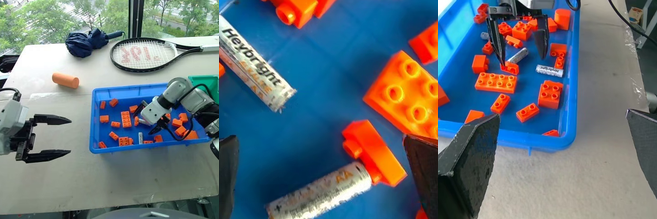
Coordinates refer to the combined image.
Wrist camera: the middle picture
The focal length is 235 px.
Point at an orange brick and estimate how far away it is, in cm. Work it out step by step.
Pixel: (374, 152)
Edges: (348, 124), (394, 186)
Apparent size = sqrt((394 - 348)^2 + (186 - 124)^2) = 77 px
Physical size ≈ 3.5 cm
Distance from the camera = focal length * physical size / apparent size = 235 * 3.5 / 77 = 10.7 cm
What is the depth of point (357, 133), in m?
0.11
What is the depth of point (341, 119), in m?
0.12
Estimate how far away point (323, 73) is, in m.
0.12
